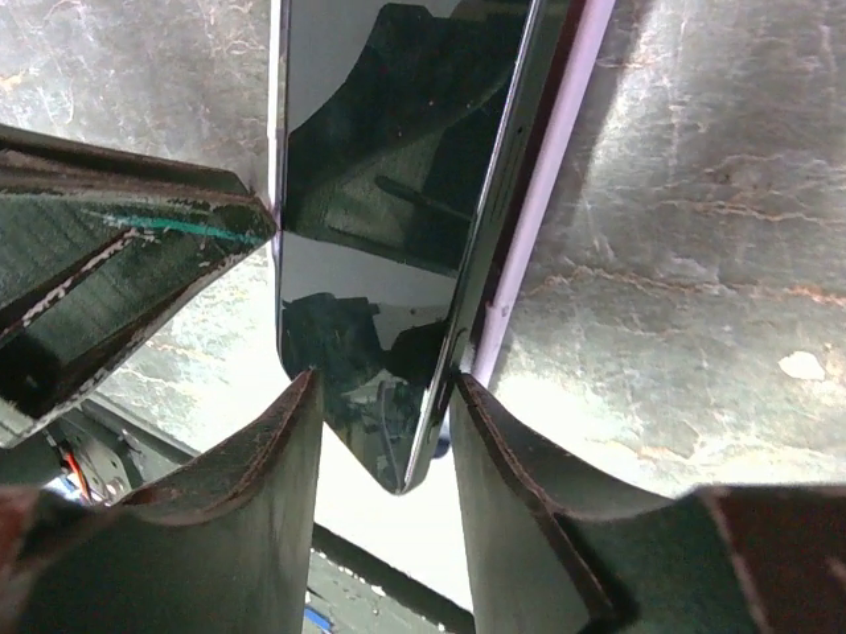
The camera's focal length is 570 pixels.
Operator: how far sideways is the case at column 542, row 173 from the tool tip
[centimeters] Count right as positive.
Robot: 3.5
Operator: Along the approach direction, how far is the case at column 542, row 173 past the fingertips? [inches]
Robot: 1.0
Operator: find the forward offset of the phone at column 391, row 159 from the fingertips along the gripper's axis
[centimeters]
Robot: 3.6
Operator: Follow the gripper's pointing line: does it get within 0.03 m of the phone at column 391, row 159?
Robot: No.
